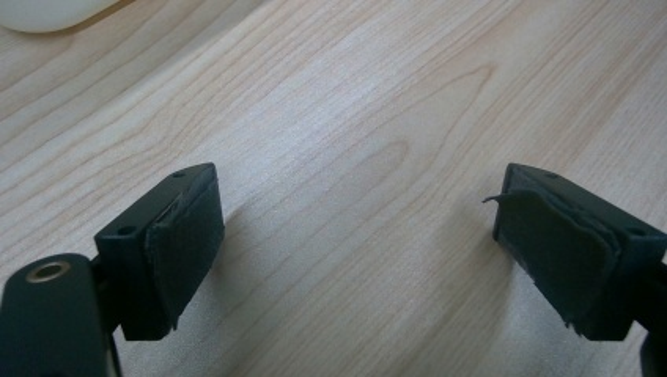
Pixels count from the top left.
From the point at [268, 277], how far is the point at [216, 212]? [mm]
Somewhere around 24 mm.
Compute the depth of the point at [36, 38] in camera coordinates. [mm]
About 133 mm.
Compare the point at [216, 212] with the point at [250, 150]: which one is closer to the camera?
the point at [216, 212]
Of the two, the point at [480, 357] and the point at [582, 137], which is closest to the camera?
Pretty sure it's the point at [480, 357].
Compare the point at [268, 277] with the point at [530, 16]: which one is closer to the camera?
The point at [268, 277] sits closer.
Tell me the distance between the point at [36, 38] and the point at [250, 150]. [mm]
Best guess: 102 mm.
Please give distance of the point at [480, 357] from the point at [530, 16]. [mm]
They're about 133 mm apart.
